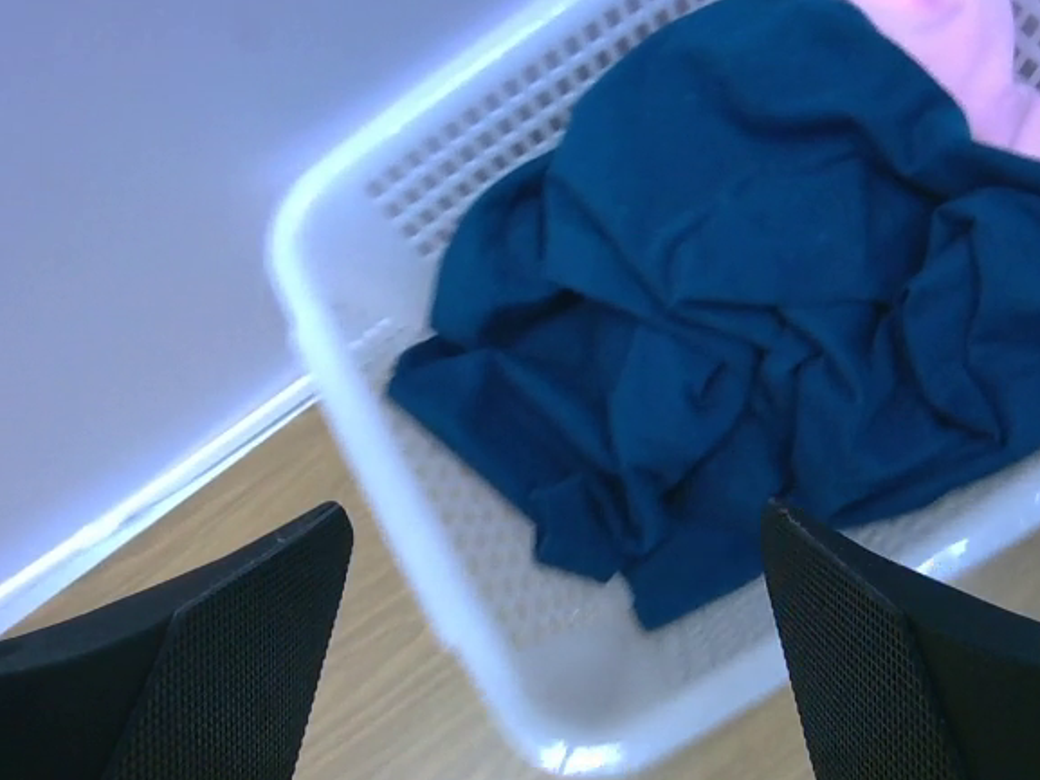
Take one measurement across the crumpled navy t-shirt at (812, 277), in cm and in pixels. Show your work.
Physical size: about 22.5 cm
Edge pixels: (534, 552), (968, 124)
Size in pixels = sqrt((968 - 534)^2 + (552 - 124)^2) = 610 px
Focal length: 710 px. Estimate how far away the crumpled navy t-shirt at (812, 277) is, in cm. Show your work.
Depth = focal length * physical size / size in pixels = 710 * 22.5 / 610 = 26.2 cm
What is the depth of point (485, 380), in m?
0.300
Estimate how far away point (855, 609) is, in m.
0.098
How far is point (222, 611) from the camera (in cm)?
9.7
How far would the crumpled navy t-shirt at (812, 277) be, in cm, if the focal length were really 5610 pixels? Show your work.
Depth = focal length * physical size / size in pixels = 5610 * 22.5 / 610 = 206.9 cm
